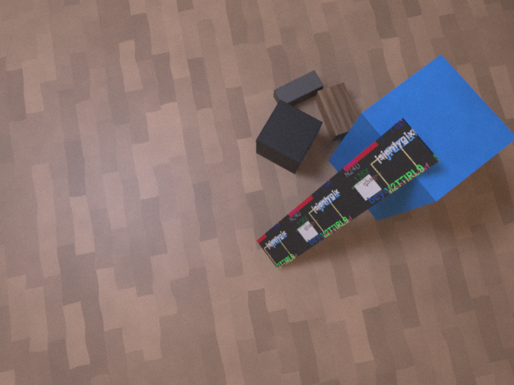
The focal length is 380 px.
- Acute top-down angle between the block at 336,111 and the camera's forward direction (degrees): 18 deg
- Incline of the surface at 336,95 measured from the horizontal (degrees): 0 deg
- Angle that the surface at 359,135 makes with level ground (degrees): 90 deg
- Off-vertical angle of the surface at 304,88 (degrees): 89 deg
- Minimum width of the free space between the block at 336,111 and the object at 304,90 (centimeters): 0.4cm
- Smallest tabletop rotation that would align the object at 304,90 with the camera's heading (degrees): 64 deg
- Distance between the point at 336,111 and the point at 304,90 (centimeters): 4.6cm
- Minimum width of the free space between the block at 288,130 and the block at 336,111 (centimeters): 1.7cm
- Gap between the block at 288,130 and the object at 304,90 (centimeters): 0.8cm
